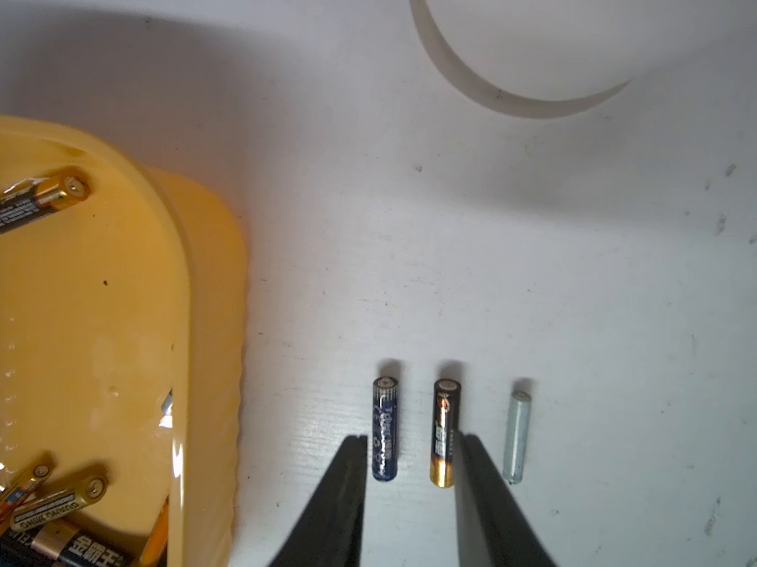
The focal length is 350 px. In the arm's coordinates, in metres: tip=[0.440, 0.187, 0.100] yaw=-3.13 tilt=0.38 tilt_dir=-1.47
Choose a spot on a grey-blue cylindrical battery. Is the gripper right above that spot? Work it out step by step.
Grey-blue cylindrical battery: at (520, 402)
Going straight down, the gripper lands at: (412, 343)
Offset right in the image ≈ 0.055 m
Offset up in the image ≈ -0.025 m
Image right, in the arm's axes = (cos(yaw), sin(yaw)) = (cos(-3.13), sin(-3.13)) = (-1.000, -0.012)
Image up, in the arm's axes = (-sin(yaw), cos(yaw)) = (0.012, -1.000)
Move = offset right · image right + offset up · image up = 0.055 · (-1.000, -0.012) + (-0.025) · (0.012, -1.000) = (-0.055, 0.024) m
New position = tip + move = (0.440, 0.187) + (-0.055, 0.024) = (0.385, 0.211) m
Distance to move = √((-0.055)² + 0.024²) = 0.060 m
Lined up (within 0.02 m)? 0.060 ≥ 0.02, so no
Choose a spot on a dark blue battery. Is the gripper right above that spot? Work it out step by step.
Dark blue battery: at (386, 385)
Going straight down, the gripper lands at: (412, 343)
Offset right in the image ≈ -0.013 m
Offset up in the image ≈ -0.018 m
Image right, in the arm's axes = (cos(yaw), sin(yaw)) = (cos(-3.13), sin(-3.13)) = (-1.000, -0.012)
Image up, in the arm's axes = (-sin(yaw), cos(yaw)) = (0.012, -1.000)
Move = offset right · image right + offset up · image up = -0.013 · (-1.000, -0.012) + (-0.018) · (0.012, -1.000) = (0.013, 0.018) m
New position = tip + move = (0.440, 0.187) + (0.013, 0.018) = (0.453, 0.205) m
Distance to move = √(0.013² + 0.018²) = 0.022 m
Lined up (within 0.02 m)? 0.022 ≥ 0.02, so no
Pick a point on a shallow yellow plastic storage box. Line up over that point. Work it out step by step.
Shallow yellow plastic storage box: at (84, 312)
Going straight down, the gripper lands at: (412, 343)
Offset right in the image ≈ -0.175 m
Offset up in the image ≈ 0.014 m
Image right, in the arm's axes = (cos(yaw), sin(yaw)) = (cos(-3.13), sin(-3.13)) = (-1.000, -0.012)
Image up, in the arm's axes = (-sin(yaw), cos(yaw)) = (0.012, -1.000)
Move = offset right · image right + offset up · image up = -0.175 · (-1.000, -0.012) + 0.014 · (0.012, -1.000) = (0.175, -0.012) m
New position = tip + move = (0.440, 0.187) + (0.175, -0.012) = (0.615, 0.175) m
Distance to move = √(0.175² + (-0.012)²) = 0.175 m
Lined up before the move (within 0.02 m)? 0.175 ≥ 0.02, so no
